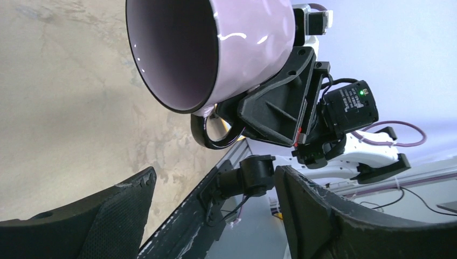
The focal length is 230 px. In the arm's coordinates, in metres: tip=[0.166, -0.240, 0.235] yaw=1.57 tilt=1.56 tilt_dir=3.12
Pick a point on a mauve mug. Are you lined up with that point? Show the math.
Mauve mug: pixel (232, 56)
Going straight down, the gripper lands at: (29, 230)
Offset right in the picture ≈ -0.050 m (measured parallel to the ground, though from here the point appears right of the landing spot)
Offset up in the picture ≈ 0.029 m
Picture right, in the arm's axes = (cos(yaw), sin(yaw)) = (cos(1.57), sin(1.57)) = (0.001, 1.000)
Picture up, in the arm's axes = (-sin(yaw), cos(yaw)) = (-1.000, 0.001)
Move = offset right · picture right + offset up · picture up = -0.050 · (0.001, 1.000) + 0.029 · (-1.000, 0.001) = (-0.029, -0.050) m
Target = tip + move = (0.166, -0.240) + (-0.029, -0.050) = (0.137, -0.290) m
Distance to move = √((-0.029)² + (-0.050)²) = 0.058 m
Lined up (within 0.02 m)? 0.058 ≥ 0.02, so no
